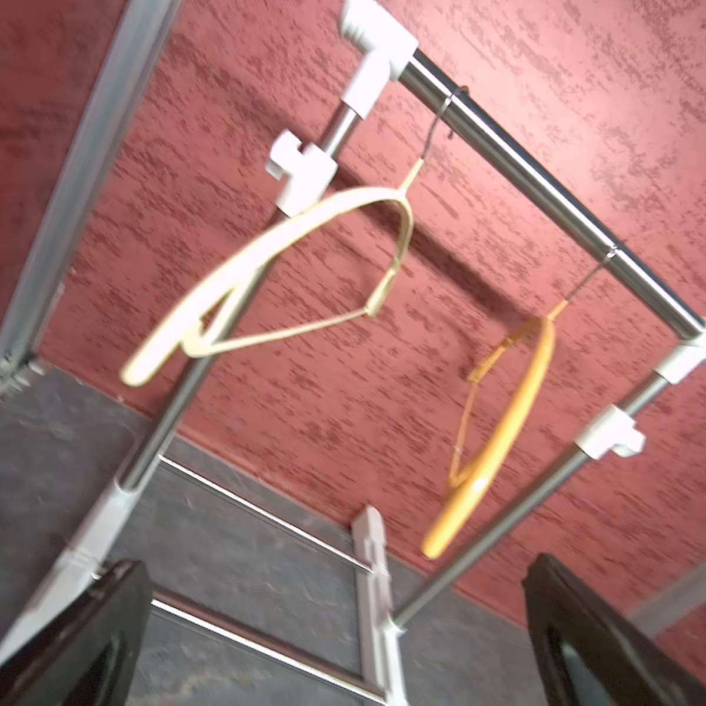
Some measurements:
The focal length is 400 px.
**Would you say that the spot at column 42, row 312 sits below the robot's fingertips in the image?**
Nope

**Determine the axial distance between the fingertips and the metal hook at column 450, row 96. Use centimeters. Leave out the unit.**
27.2

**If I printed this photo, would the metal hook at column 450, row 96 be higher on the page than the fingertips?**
Yep

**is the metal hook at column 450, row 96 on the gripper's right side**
Yep

